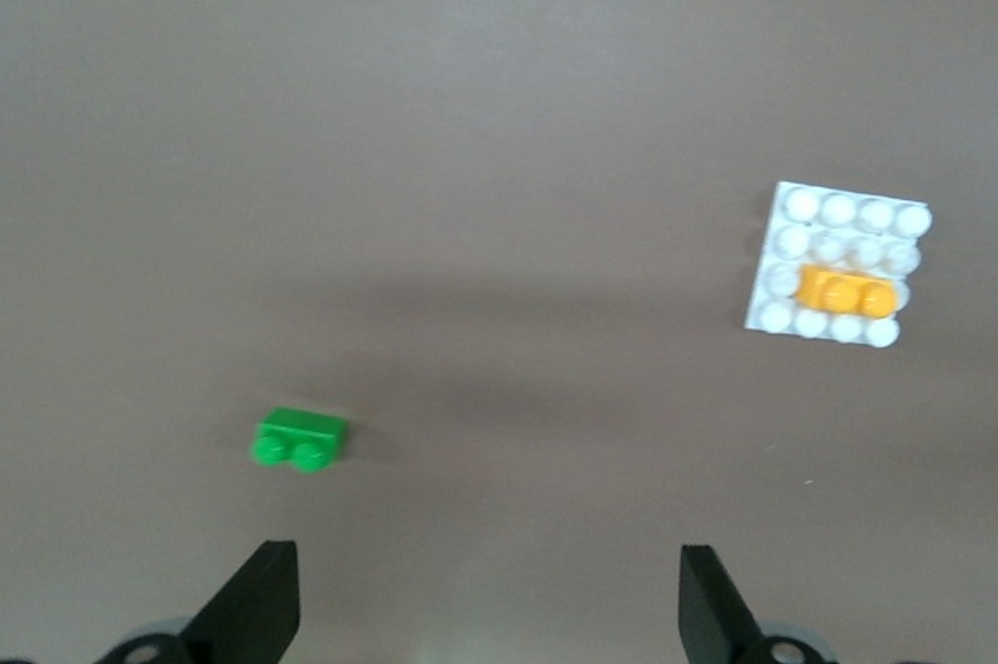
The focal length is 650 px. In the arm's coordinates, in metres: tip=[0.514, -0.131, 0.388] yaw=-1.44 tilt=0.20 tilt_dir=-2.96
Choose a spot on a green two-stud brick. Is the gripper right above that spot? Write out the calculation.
Green two-stud brick: pixel (301, 437)
Spot straight below the gripper: (514, 255)
Error right in the picture ≈ -0.182 m
Error up in the picture ≈ -0.140 m
Picture right, in the arm's axes = (cos(yaw), sin(yaw)) = (cos(-1.44), sin(-1.44)) = (0.130, -0.991)
Picture up, in the arm's axes = (-sin(yaw), cos(yaw)) = (0.991, 0.130)
Move = error right × picture right + error up × picture up = -0.182 × (0.130, -0.991) + (-0.140) × (0.991, 0.130) = (-0.162, 0.162) m
Goal = tip + move = (0.514, -0.131) + (-0.162, 0.162) = (0.352, 0.031) m
Distance to move = √((-0.162)² + 0.162²) = 0.229 m
Lined up (within 0.02 m)? 0.229 ≥ 0.02, so no
